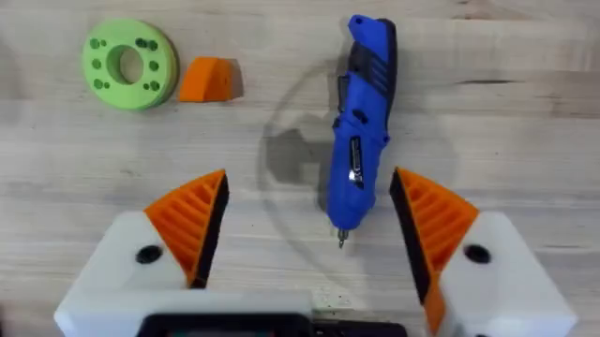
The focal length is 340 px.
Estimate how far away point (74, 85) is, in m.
0.361
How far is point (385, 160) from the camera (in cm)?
36.2
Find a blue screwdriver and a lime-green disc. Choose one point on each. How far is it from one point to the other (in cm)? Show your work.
Blue screwdriver: at (367, 80), depth ≈ 31.1 cm
Lime-green disc: at (119, 34), depth ≈ 32.9 cm
Difference in the image plane ≈ 24.1 cm
Depth difference = 32.9 − 31.1 = 1.8 cm
Distance = √(difference in the image plane² + depth difference²) = √(24.1² + 1.8²) = 24.2 cm
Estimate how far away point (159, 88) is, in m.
0.341
